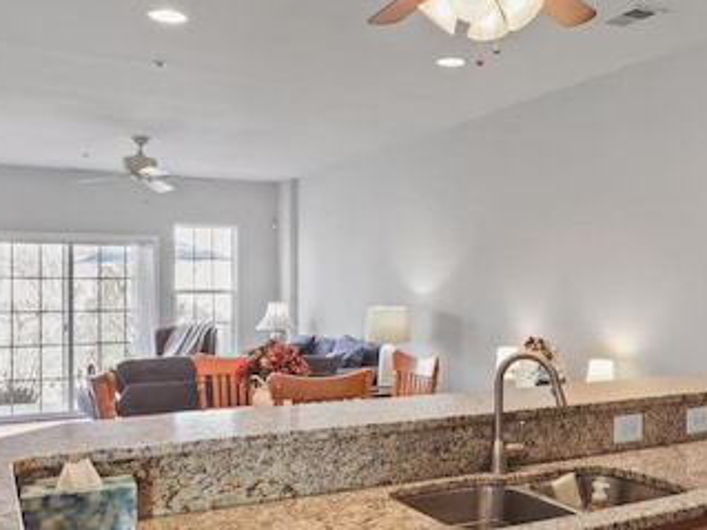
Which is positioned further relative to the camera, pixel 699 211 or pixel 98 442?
pixel 699 211

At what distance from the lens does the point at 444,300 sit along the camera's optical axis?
6701 millimetres

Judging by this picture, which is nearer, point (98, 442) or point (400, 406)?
point (98, 442)

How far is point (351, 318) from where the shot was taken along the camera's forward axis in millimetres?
8517

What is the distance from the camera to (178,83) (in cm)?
537

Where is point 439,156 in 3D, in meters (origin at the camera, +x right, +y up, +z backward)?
(0.74, 0.91, -6.74)

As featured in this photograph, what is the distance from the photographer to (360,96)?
560 centimetres

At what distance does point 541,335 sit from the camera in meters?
5.41

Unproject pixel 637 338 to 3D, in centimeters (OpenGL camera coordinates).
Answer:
(168, -43, -454)

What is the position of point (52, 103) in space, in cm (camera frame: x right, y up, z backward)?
(-208, 113, -605)

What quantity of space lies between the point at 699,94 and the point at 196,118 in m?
3.84

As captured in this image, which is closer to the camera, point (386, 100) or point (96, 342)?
point (386, 100)

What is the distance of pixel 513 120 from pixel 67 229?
18.7 ft

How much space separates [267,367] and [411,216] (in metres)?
2.60

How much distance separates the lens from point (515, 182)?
5.73m

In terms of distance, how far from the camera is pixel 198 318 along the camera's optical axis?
32.9ft

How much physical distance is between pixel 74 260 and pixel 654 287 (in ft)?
23.1

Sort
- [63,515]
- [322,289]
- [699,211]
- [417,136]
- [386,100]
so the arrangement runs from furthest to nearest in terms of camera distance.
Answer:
1. [322,289]
2. [417,136]
3. [386,100]
4. [699,211]
5. [63,515]

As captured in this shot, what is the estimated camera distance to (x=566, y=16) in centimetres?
270

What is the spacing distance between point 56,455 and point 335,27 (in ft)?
9.09

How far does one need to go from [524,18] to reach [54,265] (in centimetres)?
791

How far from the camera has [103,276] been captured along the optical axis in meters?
9.65

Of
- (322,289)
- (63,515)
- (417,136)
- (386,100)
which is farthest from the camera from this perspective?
(322,289)
